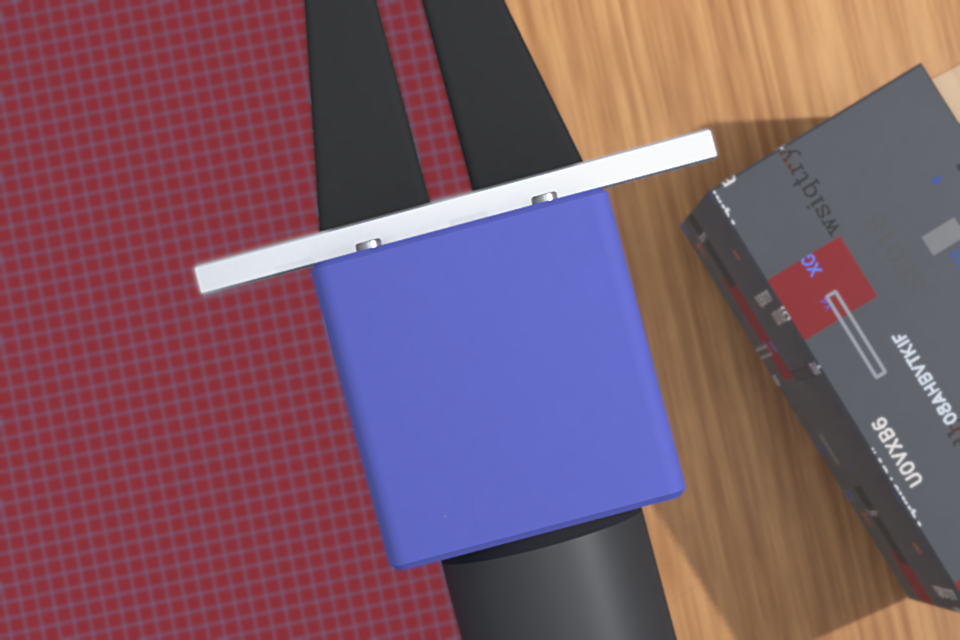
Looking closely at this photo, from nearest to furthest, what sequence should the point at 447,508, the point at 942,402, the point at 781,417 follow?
the point at 447,508
the point at 942,402
the point at 781,417

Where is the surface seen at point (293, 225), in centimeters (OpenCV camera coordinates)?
(-13.5, -6.8, 157.6)

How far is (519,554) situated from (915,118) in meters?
0.216

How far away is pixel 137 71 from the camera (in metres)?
1.583

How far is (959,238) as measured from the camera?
56.6 cm

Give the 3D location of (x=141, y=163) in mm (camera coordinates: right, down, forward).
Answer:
(-245, -113, 1579)

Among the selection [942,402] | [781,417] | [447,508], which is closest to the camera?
[447,508]

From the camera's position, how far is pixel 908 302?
565mm

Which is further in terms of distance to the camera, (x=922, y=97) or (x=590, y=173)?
(x=922, y=97)

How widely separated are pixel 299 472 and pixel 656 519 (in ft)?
3.076

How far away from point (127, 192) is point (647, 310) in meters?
0.981

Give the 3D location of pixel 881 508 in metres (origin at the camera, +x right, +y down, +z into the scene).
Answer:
(0.110, 0.052, 0.595)

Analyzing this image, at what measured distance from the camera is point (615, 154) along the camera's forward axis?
0.421 m

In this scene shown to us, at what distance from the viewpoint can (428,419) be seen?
0.402m

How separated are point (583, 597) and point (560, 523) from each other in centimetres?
1.6

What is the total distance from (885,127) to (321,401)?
1.028 meters

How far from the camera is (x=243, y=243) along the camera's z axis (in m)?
1.575

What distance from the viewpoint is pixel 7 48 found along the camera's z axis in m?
1.585

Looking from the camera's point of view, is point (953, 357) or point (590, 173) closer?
point (590, 173)

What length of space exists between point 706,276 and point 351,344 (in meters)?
0.265

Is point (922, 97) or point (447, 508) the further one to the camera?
point (922, 97)

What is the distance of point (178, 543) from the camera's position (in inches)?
61.38

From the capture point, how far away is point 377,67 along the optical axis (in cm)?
42.2
